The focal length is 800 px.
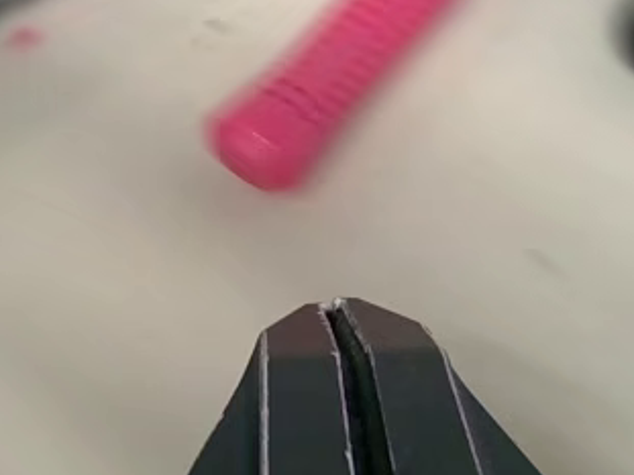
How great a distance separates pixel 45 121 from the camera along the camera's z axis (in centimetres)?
18.4

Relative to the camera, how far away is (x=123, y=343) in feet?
0.499

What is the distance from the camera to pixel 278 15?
208mm

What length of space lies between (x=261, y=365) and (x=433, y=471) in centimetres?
1.9

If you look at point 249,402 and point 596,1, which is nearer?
point 249,402

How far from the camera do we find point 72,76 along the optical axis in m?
0.193

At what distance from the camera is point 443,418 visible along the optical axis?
69 mm

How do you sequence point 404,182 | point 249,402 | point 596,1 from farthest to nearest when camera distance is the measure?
point 596,1
point 404,182
point 249,402

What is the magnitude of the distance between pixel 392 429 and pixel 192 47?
152 mm

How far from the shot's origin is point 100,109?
18.7 centimetres

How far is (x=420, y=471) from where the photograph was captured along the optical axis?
0.063 meters

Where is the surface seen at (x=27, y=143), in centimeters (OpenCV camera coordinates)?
(-6.6, -2.1, 18.0)

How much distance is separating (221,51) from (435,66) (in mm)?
52

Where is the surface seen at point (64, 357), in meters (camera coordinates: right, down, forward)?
(-0.049, 0.023, 0.150)

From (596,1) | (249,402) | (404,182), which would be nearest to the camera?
(249,402)

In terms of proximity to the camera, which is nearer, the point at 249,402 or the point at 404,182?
the point at 249,402

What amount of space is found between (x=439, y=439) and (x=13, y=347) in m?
0.109

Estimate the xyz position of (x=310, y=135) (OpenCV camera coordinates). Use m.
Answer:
(-0.002, -0.022, 0.176)

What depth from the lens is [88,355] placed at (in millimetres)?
150

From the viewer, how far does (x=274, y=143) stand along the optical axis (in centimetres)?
17.1

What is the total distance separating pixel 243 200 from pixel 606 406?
3.25 inches

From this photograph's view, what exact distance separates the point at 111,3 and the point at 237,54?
0.127 ft
